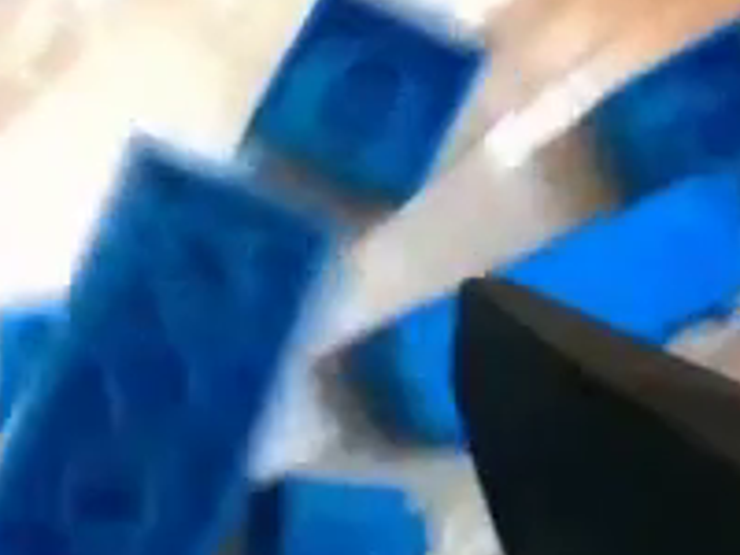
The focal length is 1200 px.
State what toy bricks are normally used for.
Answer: They are normally stacked or joined together to build things during play.
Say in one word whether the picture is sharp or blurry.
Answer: Blurry
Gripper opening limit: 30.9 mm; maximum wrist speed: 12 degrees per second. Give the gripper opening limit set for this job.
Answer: 30.9 mm
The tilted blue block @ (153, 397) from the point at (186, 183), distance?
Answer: around 0.035 m
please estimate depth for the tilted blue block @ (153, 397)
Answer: around 0.188 m
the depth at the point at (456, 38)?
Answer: around 0.219 m
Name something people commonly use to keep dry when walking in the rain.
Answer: An umbrella
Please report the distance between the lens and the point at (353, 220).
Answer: around 0.231 m
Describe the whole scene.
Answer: Several blue block-like pieces lie at different angles on a pale, brownish-white surface. A dark, tapered object, probably part of the gripper, reaches in from the lower right. The view is close up and the details are hard to make out.
